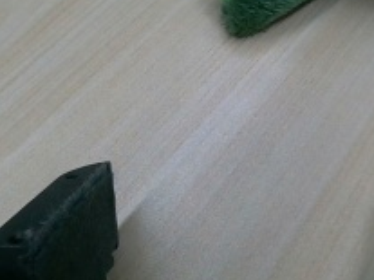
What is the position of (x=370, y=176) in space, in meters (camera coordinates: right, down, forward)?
(0.053, 0.010, 0.106)

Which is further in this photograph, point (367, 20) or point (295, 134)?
point (367, 20)

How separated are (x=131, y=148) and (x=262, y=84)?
0.047 m

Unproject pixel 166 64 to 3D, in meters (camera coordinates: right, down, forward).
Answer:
(-0.006, -0.025, 0.135)

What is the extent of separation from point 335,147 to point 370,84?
0.028 m

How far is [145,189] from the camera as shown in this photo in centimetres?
11.2

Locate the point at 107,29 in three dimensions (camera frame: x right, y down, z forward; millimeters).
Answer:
(-28, -39, 146)

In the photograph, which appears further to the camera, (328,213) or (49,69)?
(49,69)

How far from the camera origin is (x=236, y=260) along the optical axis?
0.325 feet

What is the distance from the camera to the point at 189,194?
0.361 feet

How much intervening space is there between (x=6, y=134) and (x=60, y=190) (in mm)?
60

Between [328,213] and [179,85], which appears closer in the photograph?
[328,213]

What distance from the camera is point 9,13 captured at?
155 mm

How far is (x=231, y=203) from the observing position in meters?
0.107

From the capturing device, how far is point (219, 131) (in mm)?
119

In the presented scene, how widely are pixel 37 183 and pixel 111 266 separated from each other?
0.036 meters

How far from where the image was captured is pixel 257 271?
0.097 metres

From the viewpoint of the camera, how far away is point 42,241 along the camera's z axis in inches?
2.51

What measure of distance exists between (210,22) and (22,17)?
69 mm

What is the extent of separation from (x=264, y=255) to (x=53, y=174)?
6.4 centimetres

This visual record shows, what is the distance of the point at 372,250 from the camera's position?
96 millimetres
